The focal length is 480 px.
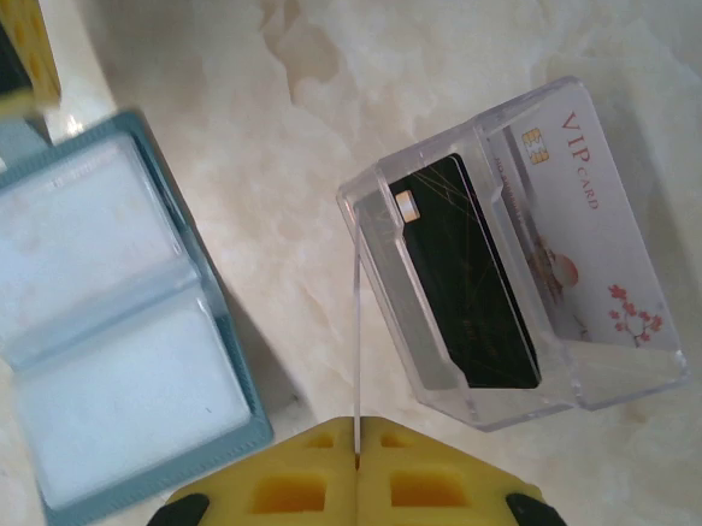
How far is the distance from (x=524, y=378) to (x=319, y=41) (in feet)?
0.53

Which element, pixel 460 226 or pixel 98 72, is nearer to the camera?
pixel 460 226

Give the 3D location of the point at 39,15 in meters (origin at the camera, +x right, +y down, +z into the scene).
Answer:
(-0.109, -0.087, 0.165)

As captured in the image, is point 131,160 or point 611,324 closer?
point 611,324

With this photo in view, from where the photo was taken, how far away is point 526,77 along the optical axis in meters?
0.20

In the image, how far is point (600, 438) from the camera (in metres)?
0.21

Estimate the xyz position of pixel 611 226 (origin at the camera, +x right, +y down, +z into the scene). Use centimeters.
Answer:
(8.0, -1.1, 14.4)

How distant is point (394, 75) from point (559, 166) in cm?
8.8

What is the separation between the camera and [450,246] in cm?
17.0

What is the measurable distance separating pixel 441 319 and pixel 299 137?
0.10 metres

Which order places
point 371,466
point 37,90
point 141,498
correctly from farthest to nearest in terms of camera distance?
point 141,498
point 37,90
point 371,466

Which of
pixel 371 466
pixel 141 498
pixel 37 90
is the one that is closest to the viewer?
pixel 371 466

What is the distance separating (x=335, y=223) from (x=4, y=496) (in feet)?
0.67

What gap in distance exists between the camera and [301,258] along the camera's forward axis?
211 millimetres

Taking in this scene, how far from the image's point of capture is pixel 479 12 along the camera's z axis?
7.93 inches

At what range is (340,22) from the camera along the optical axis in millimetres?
204

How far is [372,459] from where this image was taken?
0.07 m

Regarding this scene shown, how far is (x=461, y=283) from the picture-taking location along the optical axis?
17.2 centimetres

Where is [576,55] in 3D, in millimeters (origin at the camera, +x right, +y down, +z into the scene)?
(97, -89, 201)

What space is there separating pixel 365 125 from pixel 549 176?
85 millimetres

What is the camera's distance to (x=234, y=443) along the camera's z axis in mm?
193

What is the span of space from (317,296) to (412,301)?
4.2 centimetres

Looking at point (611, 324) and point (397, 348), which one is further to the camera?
point (397, 348)
